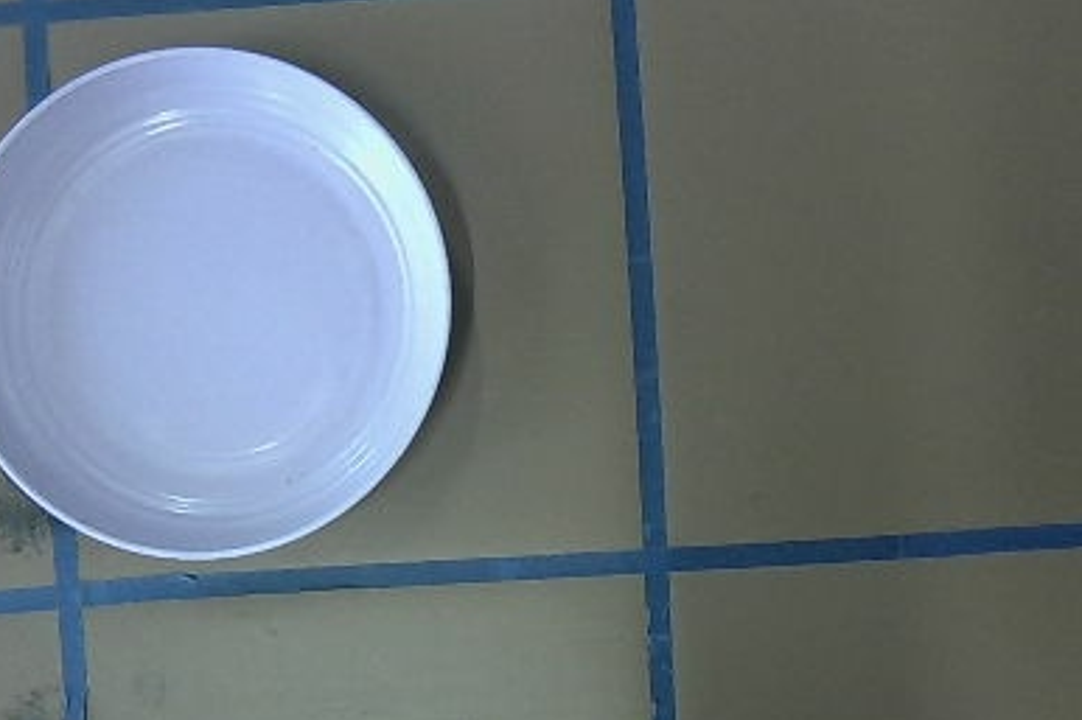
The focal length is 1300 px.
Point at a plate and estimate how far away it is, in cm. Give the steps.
Position in the image: (200, 295)
Edge pixels: (197, 49), (197, 558)
Apparent size = 558 - 49 = 509 px
True size ≈ 20.0 cm
Depth = focal length · true size / apparent size = 1300 · 20.0 / 509 = 51.1 cm
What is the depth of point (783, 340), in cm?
52.2
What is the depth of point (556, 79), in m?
0.524
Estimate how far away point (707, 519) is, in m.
0.523
